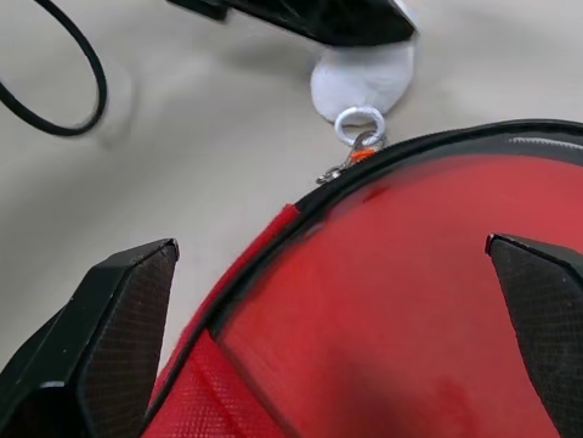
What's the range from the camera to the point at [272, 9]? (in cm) 18.2 cm
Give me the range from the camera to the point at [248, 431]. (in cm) 13.6 cm
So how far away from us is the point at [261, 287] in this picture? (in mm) 169 mm
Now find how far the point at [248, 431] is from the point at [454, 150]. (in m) 0.133 m
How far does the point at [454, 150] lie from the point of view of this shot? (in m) 0.196 m
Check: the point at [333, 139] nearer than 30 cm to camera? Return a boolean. True
